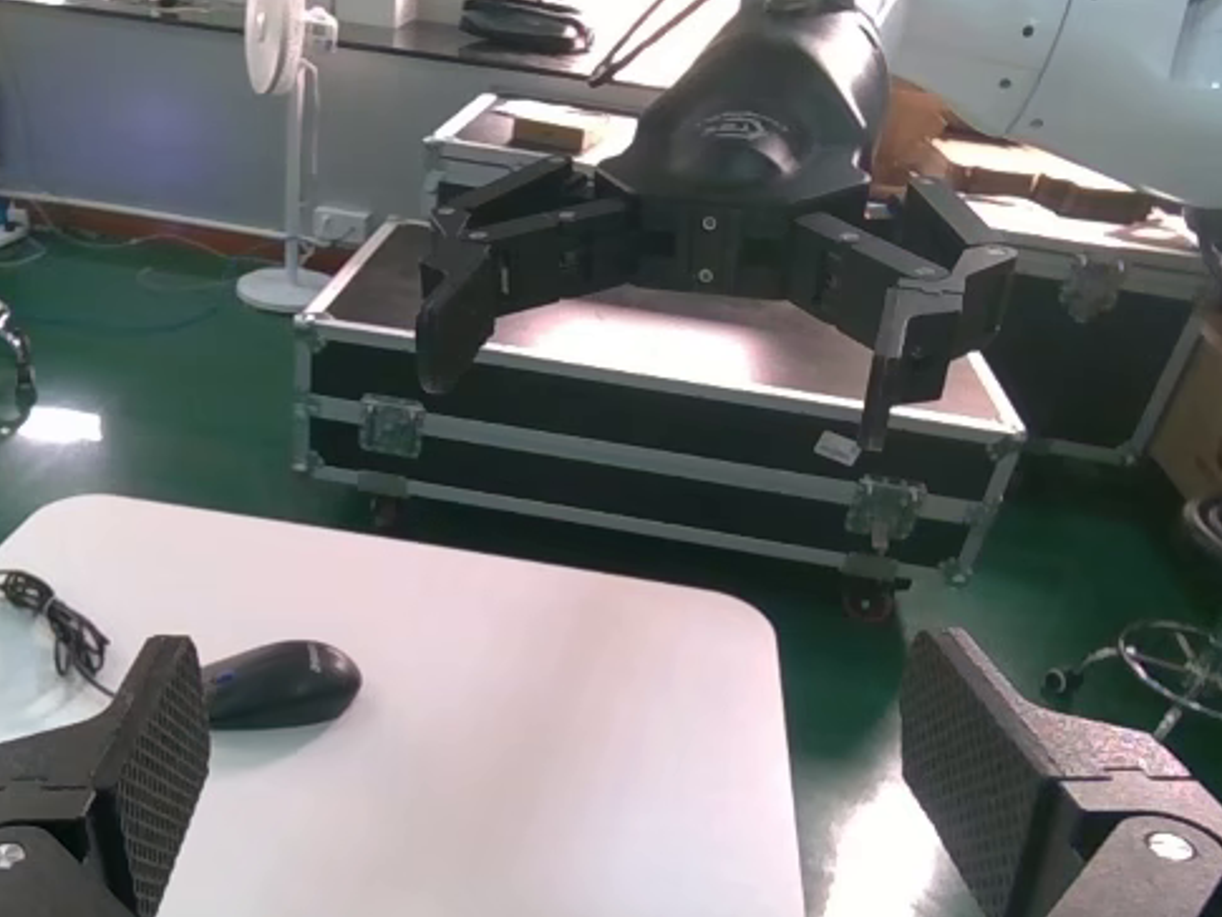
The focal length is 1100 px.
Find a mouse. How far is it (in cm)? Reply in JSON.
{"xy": [278, 683], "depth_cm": 65.5}
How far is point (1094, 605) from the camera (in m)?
2.24
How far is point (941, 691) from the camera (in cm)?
14.3
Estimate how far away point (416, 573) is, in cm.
80.6
